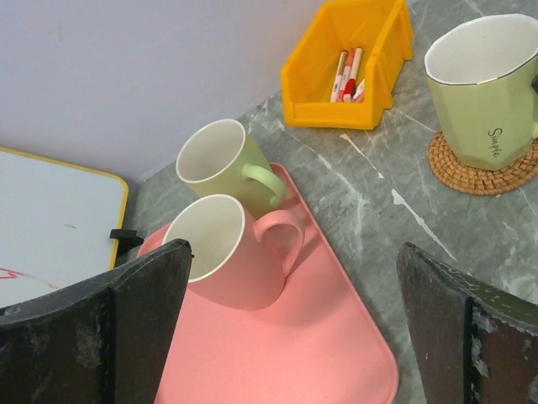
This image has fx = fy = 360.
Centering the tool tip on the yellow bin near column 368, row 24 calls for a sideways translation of 9cm to the right.
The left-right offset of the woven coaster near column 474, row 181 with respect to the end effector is 16cm to the right.
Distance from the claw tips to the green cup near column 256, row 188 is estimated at 23cm.
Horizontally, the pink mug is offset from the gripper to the left.
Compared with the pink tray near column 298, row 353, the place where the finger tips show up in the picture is higher.
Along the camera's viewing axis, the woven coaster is 34cm out.
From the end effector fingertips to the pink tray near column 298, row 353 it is 20cm.
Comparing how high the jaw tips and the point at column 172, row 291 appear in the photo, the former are higher.
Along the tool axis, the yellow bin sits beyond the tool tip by 41cm.
